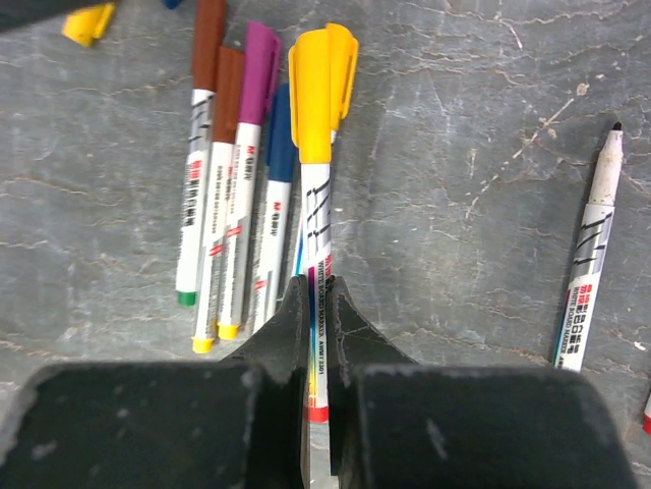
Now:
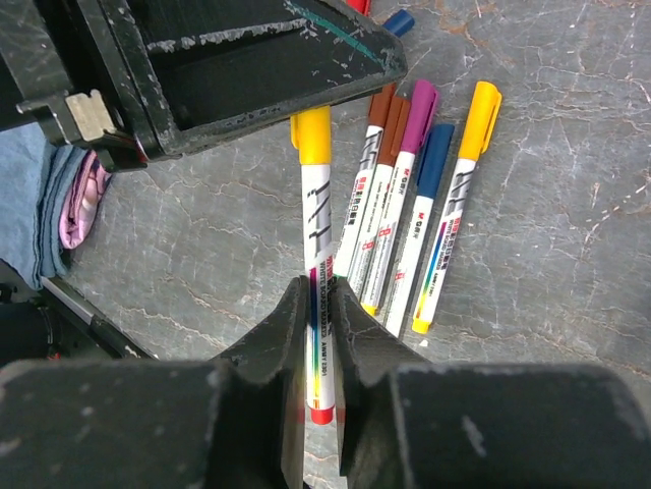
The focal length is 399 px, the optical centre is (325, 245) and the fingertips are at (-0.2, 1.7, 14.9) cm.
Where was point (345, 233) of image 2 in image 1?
[184, 237]
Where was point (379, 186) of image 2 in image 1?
[219, 172]
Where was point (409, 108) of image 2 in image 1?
[243, 62]
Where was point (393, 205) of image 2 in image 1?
[240, 195]
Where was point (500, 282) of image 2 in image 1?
[380, 276]
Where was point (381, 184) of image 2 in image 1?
[222, 169]
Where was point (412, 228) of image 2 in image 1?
[268, 223]
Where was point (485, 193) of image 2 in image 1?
[351, 169]
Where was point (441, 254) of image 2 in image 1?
[308, 249]
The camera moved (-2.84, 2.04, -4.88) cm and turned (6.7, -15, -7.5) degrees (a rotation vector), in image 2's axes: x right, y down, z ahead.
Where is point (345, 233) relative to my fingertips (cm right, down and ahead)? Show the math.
Match in image 1: (184, 237)
Lens distortion: small
Without the rotation = (184, 237) rotated by (-6.7, 15, 7.5) degrees = (293, 272)
Parallax in x = 293 − 345 = -52 px
Pixels from centre = 293 − 325 = -32 px
Depth = (focal length × move right − pixels from centre × move ahead) ÷ parallax = (399 × (-2.84) − (-32) × (-4.88)) ÷ (-52) = (-1133.16 − 156.16) ÷ (-52) = -1289.32 ÷ (-52) = 24.8 cm
Right of the camera = (x − centre x) × depth ÷ focal length = (345 − 325) × 24.8 ÷ 399 = 1.2 cm
Down from the camera = (y − centre y) × depth ÷ focal length = (233 − 245) × 24.8 ÷ 399 = -0.7 cm
From the fingertips = (right, down, depth) − fingertips = (1.2, -0.7, 24.8) − (-0.2, 1.7, 14.9) = (1.4, -2.4, 9.9) cm
Is that point where the fingertips would close? no
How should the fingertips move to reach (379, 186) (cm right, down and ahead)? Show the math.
Match in image 1: (219, 172)
Lens distortion: small
Without the rotation = (219, 172) rotated by (-6.7, 15, 7.5) degrees = (333, 215)
Parallax in x = 333 − 379 = -46 px
Pixels from centre = 333 − 325 = 8 px
Depth = (focal length × move right − pixels from centre × move ahead) ÷ parallax = (399 × (-2.84) − 8 × (-4.88)) ÷ (-46) = (-1133.16 − (-39.04)) ÷ (-46) = -1094.12 ÷ (-46) = 23.8 cm
Right of the camera = (x − centre x) × depth ÷ focal length = (379 − 325) × 23.8 ÷ 399 = 3.2 cm
Down from the camera = (y − centre y) × depth ÷ focal length = (186 − 245) × 23.8 ÷ 399 = -3.5 cm
From the fingertips = (right, down, depth) − fingertips = (3.2, -3.5, 23.8) − (-0.2, 1.7, 14.9) = (3.4, -5.2, 8.9) cm
Is that point where the fingertips would close? no
